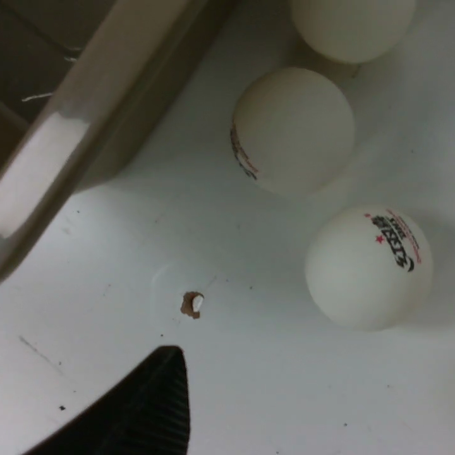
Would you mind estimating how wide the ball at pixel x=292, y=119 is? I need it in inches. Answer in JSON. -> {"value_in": 1.5}
